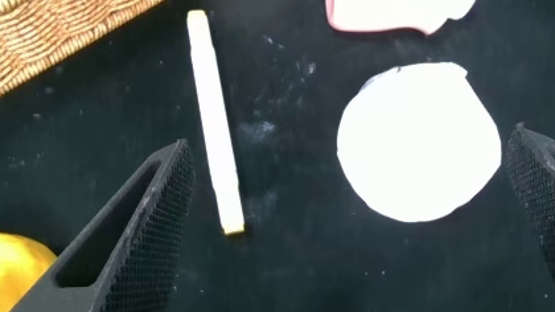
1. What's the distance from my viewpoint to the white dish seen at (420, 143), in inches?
10.4 inches, roughly.
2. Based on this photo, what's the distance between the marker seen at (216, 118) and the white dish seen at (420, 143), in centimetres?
It's about 13.1 centimetres.
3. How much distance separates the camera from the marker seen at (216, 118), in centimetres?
Somewhere near 27.7 centimetres.
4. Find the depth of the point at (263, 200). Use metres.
Roughly 0.276 metres.
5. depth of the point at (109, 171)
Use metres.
Looks like 0.271 metres.
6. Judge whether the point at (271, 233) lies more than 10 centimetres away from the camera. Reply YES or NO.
YES.
